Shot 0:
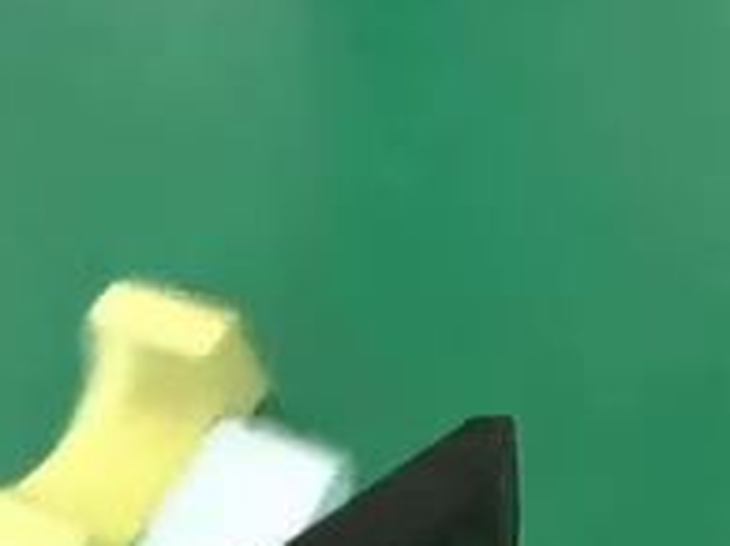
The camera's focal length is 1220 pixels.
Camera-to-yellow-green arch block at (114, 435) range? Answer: 25.7 centimeters
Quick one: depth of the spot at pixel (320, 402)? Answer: 27.6 centimeters
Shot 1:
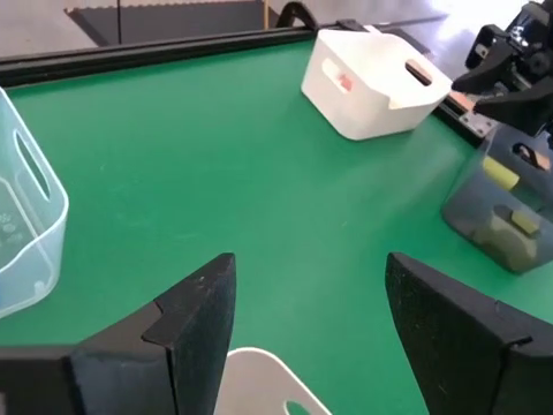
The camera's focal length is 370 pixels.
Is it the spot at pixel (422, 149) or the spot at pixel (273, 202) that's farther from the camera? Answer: the spot at pixel (422, 149)
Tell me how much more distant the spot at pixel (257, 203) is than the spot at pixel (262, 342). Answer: 8.8 centimeters
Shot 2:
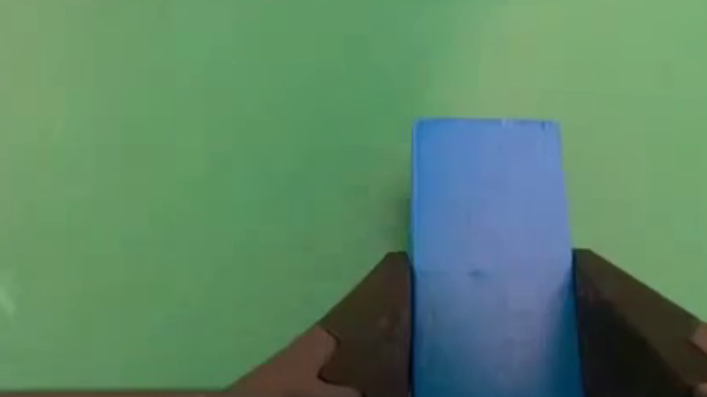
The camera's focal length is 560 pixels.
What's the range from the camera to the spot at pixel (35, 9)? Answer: 15.2 centimeters
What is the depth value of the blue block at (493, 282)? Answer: 9.3 centimeters
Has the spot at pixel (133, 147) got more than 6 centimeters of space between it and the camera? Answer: yes
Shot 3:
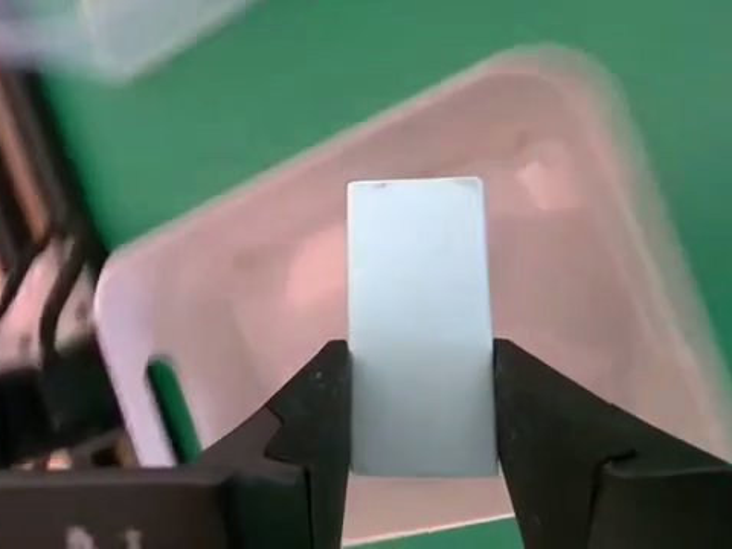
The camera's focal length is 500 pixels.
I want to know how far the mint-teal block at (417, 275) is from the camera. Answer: 10.4 centimeters
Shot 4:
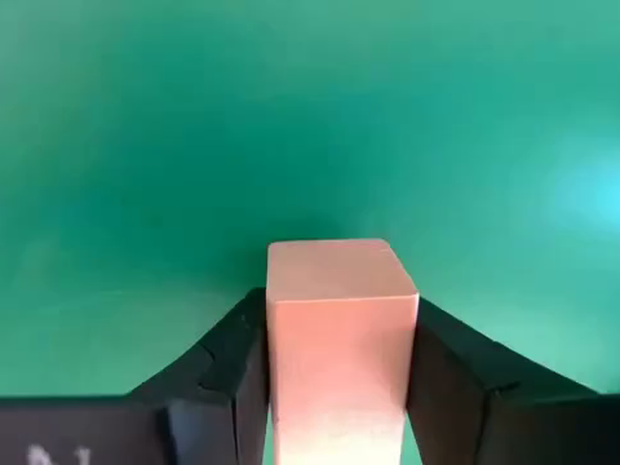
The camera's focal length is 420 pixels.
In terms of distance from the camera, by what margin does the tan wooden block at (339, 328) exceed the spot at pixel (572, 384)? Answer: 2.0 centimeters
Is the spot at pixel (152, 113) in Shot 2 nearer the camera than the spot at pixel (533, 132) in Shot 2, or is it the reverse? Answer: the spot at pixel (533, 132) in Shot 2
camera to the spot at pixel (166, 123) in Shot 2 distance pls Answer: 14.2 centimeters
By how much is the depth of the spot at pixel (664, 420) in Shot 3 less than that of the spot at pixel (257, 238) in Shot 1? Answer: 13.3 centimeters
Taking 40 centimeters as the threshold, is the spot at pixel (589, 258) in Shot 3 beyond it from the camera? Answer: no
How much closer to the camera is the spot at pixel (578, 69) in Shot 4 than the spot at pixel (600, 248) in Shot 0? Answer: 15.9 centimeters
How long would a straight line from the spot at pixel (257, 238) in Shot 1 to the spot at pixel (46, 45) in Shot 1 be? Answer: 184.6 centimeters
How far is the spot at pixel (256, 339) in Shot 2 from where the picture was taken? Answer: 12.6 centimeters
